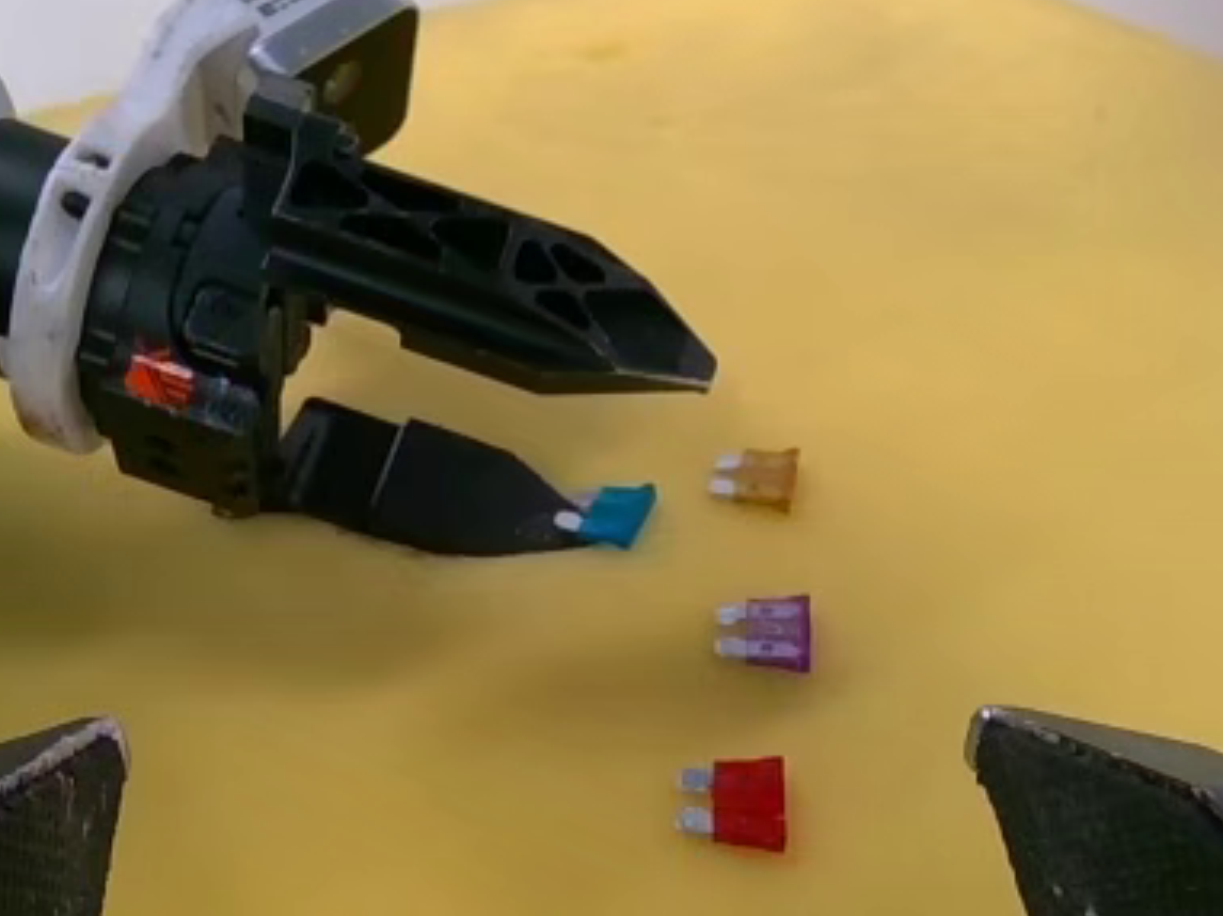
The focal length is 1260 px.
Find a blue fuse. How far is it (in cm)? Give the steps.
Location: (613, 517)
Edge pixels: (558, 523), (648, 516)
Size in the image = √((648 - 558)² + (523 - 516)²) = 90 px
Real size ≈ 2.0 cm
Depth = focal length · real size / size in the image = 1260 · 2.0 / 90 = 28.0 cm
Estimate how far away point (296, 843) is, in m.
0.23
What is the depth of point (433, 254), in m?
0.22
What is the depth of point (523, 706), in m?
0.25
